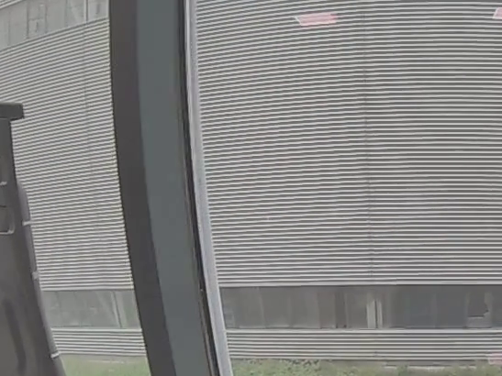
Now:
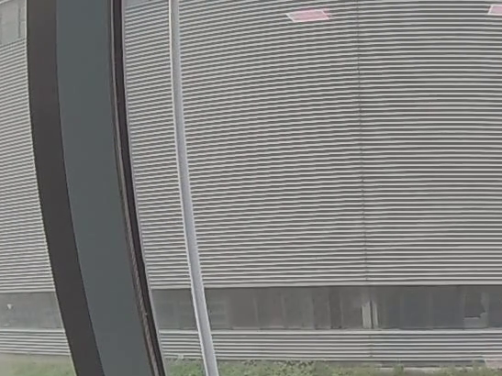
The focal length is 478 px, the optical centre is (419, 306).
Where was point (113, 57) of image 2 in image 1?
[178, 65]
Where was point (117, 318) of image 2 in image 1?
[179, 290]
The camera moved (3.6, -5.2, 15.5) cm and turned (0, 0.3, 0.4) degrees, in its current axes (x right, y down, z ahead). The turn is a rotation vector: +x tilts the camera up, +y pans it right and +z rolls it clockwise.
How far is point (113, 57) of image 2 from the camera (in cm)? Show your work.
In image 1: (178, 65)
Lens distortion: too large to triangulate
Depth by eye ≈ 69.0 cm
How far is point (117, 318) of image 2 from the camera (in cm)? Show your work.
In image 1: (179, 290)
Lens distortion: too large to triangulate
Depth by eye ≈ 76.1 cm
